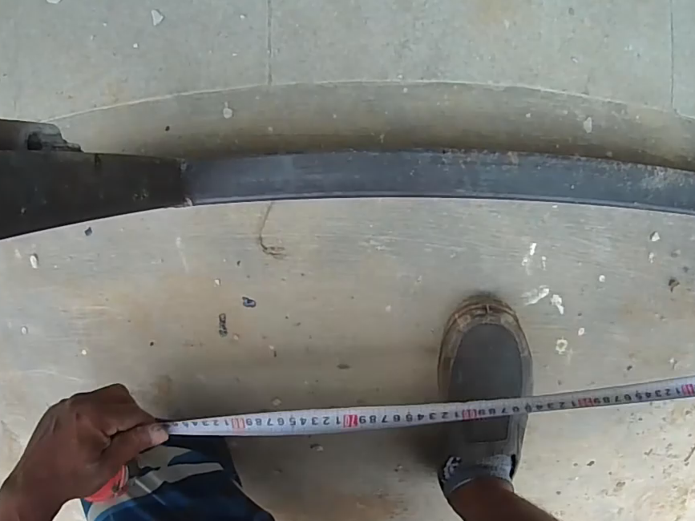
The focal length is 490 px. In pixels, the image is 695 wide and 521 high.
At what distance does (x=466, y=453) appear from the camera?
45.6 cm

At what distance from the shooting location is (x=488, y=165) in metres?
0.36

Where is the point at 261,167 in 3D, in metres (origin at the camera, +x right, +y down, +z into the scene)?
(-0.066, -0.073, 0.372)

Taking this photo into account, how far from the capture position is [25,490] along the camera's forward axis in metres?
0.29

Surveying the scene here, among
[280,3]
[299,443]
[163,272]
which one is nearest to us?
[280,3]

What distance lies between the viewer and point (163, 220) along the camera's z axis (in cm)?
48.4

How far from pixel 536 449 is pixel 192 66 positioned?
0.58m

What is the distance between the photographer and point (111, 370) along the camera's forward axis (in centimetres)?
54.7

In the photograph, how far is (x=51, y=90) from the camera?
0.44 metres

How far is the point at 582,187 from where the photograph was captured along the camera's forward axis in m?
0.36

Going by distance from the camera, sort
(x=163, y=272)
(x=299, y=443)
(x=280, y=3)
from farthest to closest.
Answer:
(x=299, y=443)
(x=163, y=272)
(x=280, y=3)

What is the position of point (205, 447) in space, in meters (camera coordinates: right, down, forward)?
(-0.159, 0.200, 0.496)

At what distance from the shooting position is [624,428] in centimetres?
52.9

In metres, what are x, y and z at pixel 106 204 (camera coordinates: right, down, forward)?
(-0.141, -0.037, 0.263)

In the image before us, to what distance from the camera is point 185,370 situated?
540mm

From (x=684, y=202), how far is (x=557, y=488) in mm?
421

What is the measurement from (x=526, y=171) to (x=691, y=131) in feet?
0.77

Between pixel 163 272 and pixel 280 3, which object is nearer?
pixel 280 3

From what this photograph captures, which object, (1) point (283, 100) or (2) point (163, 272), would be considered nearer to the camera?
(1) point (283, 100)

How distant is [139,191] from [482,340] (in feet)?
1.08

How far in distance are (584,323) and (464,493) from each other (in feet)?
0.74

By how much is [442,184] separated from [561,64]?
7.42 inches
